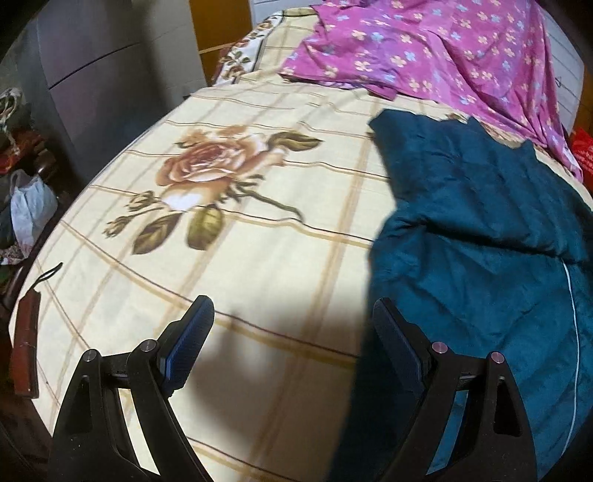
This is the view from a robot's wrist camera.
lens-to-cream checked bedsheet near (259, 259) distance: 19 centimeters
estimated depth of the point at (176, 283): 18 centimeters
the point at (235, 64) vs the point at (249, 264) nearer camera: The point at (249, 264)
range the point at (420, 163) to the cream checked bedsheet near (259, 259): 18 centimeters
the point at (361, 340) depth estimate: 14 centimeters
camera depth of the point at (406, 265): 14 centimeters
camera depth of the point at (337, 426): 11 centimeters
